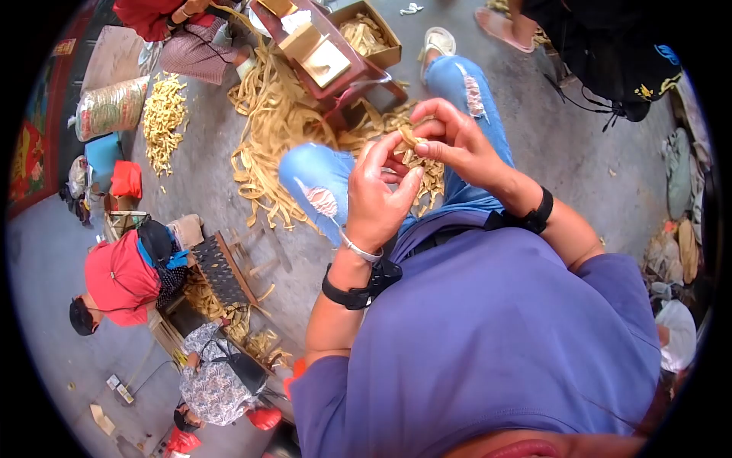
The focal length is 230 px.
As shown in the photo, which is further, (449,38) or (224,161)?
(224,161)

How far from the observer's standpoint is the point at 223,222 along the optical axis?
113.5 centimetres

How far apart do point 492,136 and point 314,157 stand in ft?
1.032

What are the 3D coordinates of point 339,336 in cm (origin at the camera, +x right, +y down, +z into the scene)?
(-3.3, 15.6, 29.9)

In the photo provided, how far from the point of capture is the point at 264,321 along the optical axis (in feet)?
4.427

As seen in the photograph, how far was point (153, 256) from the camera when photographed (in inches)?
29.92

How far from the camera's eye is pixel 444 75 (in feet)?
1.051

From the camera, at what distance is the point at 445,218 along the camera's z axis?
0.384m

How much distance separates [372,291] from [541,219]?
242 millimetres

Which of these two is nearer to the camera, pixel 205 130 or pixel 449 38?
pixel 449 38

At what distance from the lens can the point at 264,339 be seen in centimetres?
137.7

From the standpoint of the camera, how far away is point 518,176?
0.225 metres

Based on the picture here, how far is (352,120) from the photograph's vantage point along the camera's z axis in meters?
0.770

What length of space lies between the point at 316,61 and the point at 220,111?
0.721 meters

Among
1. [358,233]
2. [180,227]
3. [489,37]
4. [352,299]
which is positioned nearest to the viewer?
[358,233]

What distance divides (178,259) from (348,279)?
1.119 metres

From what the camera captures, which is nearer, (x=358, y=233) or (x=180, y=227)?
(x=358, y=233)

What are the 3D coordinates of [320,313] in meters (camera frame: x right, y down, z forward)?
(-0.058, 0.121, 0.301)

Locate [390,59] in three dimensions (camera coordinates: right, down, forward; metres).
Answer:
(0.076, -0.459, 0.532)

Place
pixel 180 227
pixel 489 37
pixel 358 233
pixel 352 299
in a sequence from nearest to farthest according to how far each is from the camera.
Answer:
pixel 358 233 → pixel 352 299 → pixel 489 37 → pixel 180 227

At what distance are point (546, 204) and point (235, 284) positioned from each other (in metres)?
1.001

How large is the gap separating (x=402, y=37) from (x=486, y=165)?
2.587 feet

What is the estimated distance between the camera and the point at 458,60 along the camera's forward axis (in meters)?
0.294
